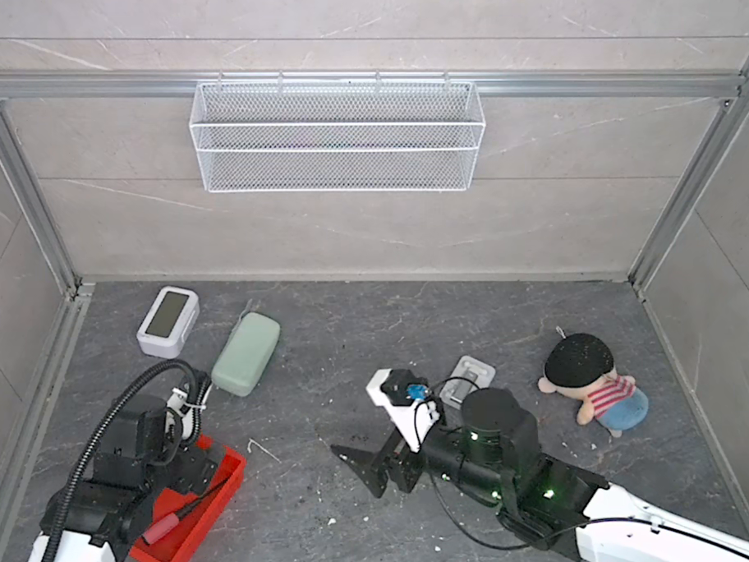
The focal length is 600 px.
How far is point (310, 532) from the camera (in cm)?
90.0
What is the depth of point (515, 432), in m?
0.557
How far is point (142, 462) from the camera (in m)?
0.599
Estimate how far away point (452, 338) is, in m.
1.140
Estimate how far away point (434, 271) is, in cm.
127.3
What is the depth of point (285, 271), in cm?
127.0
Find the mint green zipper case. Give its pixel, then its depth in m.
(239, 369), 1.047 m
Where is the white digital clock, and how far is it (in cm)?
(172, 316), 111.6 cm
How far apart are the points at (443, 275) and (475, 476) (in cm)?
70.3
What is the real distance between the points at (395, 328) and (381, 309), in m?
0.055
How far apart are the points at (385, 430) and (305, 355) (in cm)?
21.2
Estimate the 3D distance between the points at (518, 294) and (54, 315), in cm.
95.8
